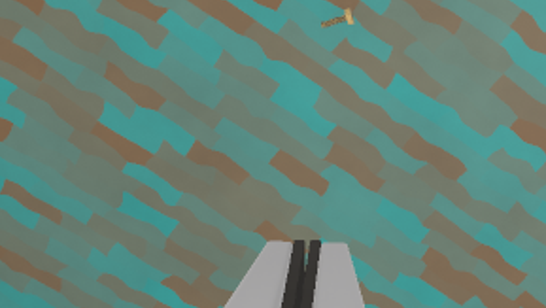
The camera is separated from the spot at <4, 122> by 45.7 centimeters.
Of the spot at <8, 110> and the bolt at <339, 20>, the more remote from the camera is the spot at <8, 110>.
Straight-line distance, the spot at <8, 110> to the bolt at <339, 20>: 22.3 centimeters.
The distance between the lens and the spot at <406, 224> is 44.8 centimeters.
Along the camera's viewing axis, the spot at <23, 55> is 43.6 centimeters out.
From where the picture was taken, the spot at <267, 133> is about 43.4 centimeters away.
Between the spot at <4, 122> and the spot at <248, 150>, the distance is 15.9 centimeters.
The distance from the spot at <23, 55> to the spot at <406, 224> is 26.9 centimeters.
